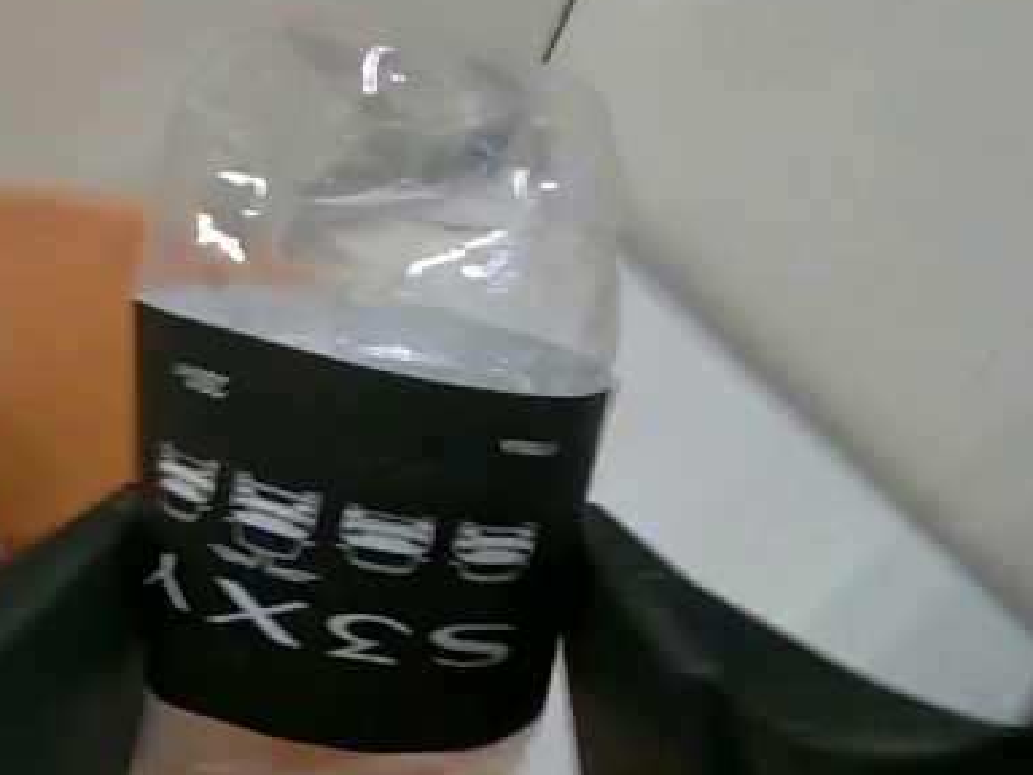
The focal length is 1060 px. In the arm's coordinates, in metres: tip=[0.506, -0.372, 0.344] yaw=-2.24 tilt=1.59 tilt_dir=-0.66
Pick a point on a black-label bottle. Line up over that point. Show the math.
Black-label bottle: pixel (361, 582)
Where the gripper would land: (357, 520)
Gap right in the image: about -0.004 m
Gap up in the image: about -0.024 m
Image right, in the arm's axes = (cos(yaw), sin(yaw)) = (cos(-2.24), sin(-2.24)) = (-0.620, -0.784)
Image up, in the arm's axes = (-sin(yaw), cos(yaw)) = (0.784, -0.620)
Move = gap right * image right + gap up * image up = -0.004 * (-0.620, -0.784) + (-0.024) * (0.784, -0.620) = (-0.016, 0.018) m
Goal = tip + move = (0.506, -0.372) + (-0.016, 0.018) = (0.490, -0.354) m
Length of the move = sqrt((-0.016)^2 + 0.018^2) = 0.024 m
Lined up to begin with (within 0.02 m)? 0.024 >= 0.02, so no
